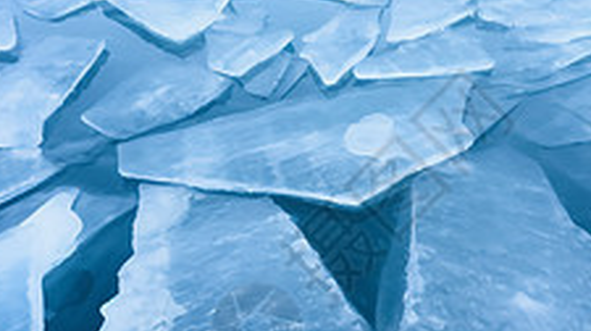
the broken ice slab at (313,143) distance from viewpoint: 199 cm
approx. length of the broken ice slab at (313,143): 114 cm
